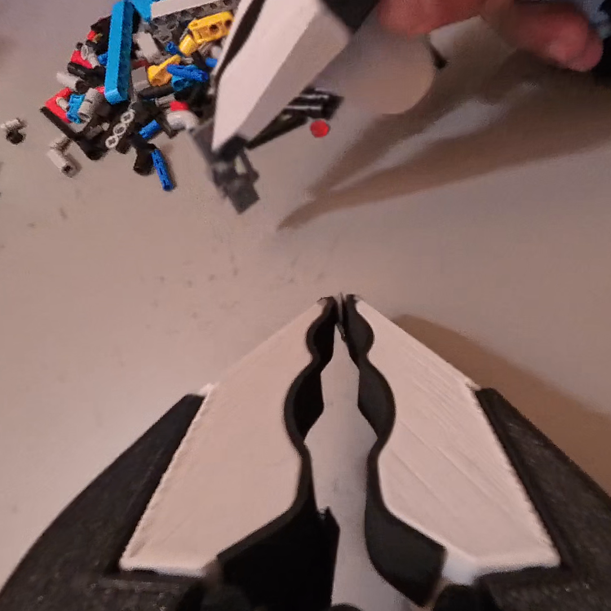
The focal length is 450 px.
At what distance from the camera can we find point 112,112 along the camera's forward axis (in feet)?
0.87

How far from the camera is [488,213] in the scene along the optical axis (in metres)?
0.18

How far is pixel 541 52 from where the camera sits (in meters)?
0.16

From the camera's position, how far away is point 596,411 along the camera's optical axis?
0.14 m

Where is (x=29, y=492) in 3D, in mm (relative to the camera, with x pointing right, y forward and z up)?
(-111, 192, -79)

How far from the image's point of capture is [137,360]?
0.20 m

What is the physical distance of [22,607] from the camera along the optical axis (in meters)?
0.06

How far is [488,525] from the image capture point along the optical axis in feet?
0.21

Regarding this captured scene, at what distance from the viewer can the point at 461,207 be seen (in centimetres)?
18.9

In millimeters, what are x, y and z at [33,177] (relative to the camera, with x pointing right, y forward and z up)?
(-143, 269, 66)

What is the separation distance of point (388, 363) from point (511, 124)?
151 millimetres

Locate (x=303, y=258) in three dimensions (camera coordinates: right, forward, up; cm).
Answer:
(0.2, 20.1, 1.9)

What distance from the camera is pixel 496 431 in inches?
3.16
